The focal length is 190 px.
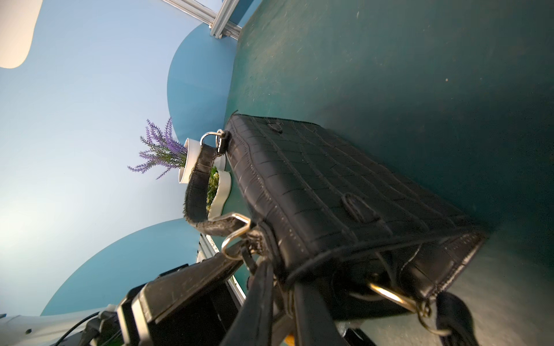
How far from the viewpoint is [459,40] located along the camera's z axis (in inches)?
6.35

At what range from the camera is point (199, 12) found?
2.280 ft

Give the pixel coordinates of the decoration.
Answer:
(290, 341)

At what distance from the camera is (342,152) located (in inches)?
7.32

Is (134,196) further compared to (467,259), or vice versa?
(134,196)

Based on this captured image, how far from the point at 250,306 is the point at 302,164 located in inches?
3.82

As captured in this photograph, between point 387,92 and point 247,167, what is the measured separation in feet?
0.560

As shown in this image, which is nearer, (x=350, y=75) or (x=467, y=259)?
(x=467, y=259)

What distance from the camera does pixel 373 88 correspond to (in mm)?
221

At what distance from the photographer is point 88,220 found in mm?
617

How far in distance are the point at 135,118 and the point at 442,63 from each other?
786mm

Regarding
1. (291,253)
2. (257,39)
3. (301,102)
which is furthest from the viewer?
(257,39)

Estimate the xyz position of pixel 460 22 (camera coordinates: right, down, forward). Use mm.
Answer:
(156, -115, 163)

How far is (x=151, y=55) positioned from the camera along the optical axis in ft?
2.145

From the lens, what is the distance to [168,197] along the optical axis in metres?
0.728

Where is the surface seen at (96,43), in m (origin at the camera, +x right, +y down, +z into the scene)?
(-0.538, -0.351, 0.582)

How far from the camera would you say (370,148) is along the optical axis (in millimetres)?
212

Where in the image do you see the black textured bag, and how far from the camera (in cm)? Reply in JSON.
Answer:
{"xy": [315, 185], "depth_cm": 12.2}

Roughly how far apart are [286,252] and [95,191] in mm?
788
